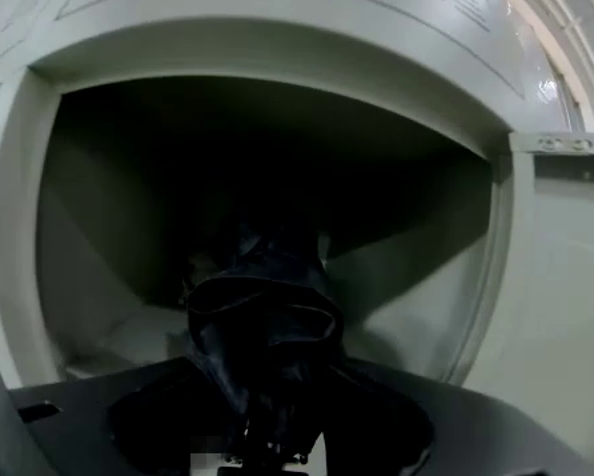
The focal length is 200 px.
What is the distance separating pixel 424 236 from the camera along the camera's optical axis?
0.603ft

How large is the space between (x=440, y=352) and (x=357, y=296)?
0.525 ft

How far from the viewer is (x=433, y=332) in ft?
0.50

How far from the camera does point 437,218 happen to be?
0.17m

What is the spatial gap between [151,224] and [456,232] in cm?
34.2

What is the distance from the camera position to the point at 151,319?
0.22 meters

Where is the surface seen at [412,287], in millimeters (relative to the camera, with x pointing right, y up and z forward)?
(119, -48, 192)

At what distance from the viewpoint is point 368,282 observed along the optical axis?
0.906 ft

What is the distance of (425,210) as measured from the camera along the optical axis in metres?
0.18

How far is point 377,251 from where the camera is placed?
10.34 inches

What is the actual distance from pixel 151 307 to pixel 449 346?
0.36 m

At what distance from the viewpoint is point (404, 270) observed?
0.21 m

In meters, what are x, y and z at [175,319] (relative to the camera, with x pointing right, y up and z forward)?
(-0.170, -0.114, 0.239)

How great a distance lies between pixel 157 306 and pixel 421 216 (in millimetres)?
361

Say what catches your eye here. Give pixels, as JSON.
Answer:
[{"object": "folded dark umbrella", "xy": [261, 314]}, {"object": "open locker", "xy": [15, 247]}]
